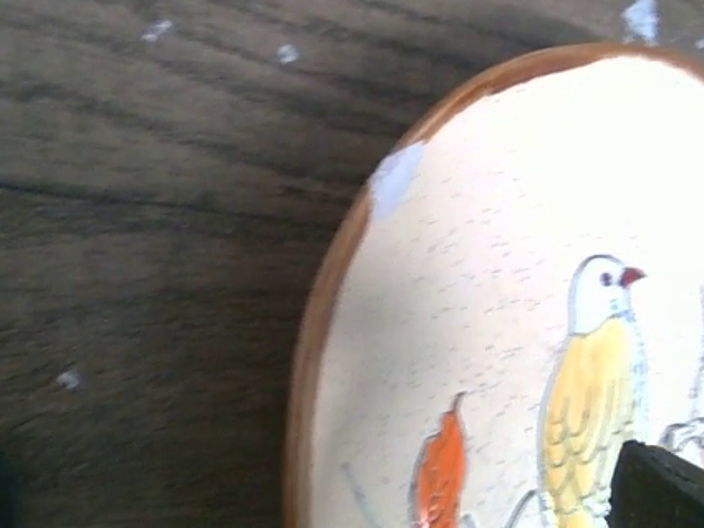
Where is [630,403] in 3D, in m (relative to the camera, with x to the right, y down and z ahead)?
(0.067, 0.034, 0.162)

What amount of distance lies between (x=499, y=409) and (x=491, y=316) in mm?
20

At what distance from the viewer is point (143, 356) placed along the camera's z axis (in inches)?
4.27

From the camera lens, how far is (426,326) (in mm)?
127

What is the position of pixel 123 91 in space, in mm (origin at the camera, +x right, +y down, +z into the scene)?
(-39, -30, 109)

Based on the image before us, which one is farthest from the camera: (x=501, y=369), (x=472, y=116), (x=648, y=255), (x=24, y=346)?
(x=648, y=255)

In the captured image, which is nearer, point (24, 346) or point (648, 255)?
point (24, 346)

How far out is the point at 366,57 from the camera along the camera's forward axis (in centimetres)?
13.8

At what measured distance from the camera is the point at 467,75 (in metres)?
0.154

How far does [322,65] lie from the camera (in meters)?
0.131

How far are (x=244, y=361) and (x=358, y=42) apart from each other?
0.070 meters

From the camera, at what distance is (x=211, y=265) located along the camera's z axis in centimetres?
11.6

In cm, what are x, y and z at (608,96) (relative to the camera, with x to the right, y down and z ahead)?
(5.5, -3.6, 14.2)

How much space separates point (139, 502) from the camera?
0.351 feet

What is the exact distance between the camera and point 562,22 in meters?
0.173

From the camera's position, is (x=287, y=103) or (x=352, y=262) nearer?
(x=352, y=262)

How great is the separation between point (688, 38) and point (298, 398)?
0.594ft

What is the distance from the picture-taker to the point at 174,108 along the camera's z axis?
4.47 inches

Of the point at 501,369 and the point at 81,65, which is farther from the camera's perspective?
the point at 501,369

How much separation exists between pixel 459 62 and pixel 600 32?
0.055 m

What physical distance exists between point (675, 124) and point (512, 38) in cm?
4.4

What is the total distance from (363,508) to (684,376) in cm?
10.5

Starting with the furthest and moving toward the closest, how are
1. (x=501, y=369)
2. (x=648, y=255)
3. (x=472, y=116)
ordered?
(x=648, y=255)
(x=501, y=369)
(x=472, y=116)
